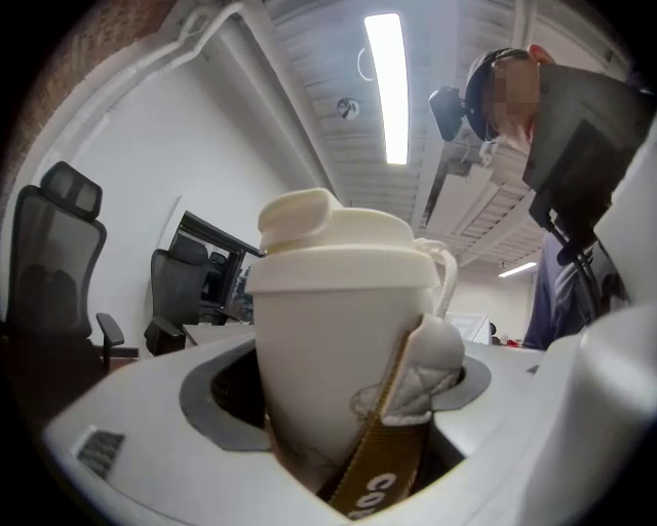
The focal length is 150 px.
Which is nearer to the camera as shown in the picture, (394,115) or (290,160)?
(394,115)

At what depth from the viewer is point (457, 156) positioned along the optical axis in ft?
4.650

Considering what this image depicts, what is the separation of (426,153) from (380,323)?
1.922m

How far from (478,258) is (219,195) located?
5934 millimetres

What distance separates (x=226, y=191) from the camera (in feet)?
4.079

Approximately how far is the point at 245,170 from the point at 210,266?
3.878ft

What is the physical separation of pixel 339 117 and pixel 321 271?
211.2 cm

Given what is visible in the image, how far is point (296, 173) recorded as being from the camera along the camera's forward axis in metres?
2.170

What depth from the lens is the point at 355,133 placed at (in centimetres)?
160.0

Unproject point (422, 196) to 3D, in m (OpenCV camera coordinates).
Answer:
(1.121, -0.831, 1.959)

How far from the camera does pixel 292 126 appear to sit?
1.180 meters

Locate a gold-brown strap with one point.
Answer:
(386, 452)

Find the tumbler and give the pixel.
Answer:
(338, 338)

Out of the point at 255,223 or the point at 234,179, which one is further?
the point at 255,223

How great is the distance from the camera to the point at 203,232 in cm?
128.5

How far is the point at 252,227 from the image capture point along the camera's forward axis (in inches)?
64.37

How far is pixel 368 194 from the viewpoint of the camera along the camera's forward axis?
2738 millimetres

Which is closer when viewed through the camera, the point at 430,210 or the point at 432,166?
the point at 432,166

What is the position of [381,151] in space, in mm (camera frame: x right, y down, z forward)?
(507, -1370, 1773)
